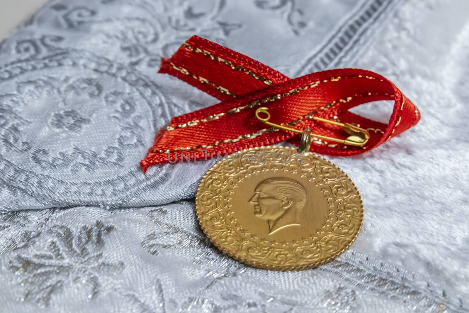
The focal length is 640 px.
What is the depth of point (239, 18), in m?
0.115
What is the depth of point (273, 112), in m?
0.091
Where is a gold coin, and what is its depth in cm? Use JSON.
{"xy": [278, 208], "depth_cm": 7.9}
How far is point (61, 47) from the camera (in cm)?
10.5
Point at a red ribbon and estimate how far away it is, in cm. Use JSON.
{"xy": [279, 99], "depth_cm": 9.0}
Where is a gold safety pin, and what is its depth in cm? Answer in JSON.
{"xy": [348, 128], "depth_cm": 9.3}
